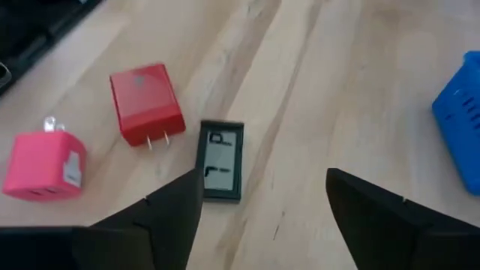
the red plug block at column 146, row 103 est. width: 43 mm
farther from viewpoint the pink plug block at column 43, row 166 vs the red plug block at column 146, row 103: the red plug block
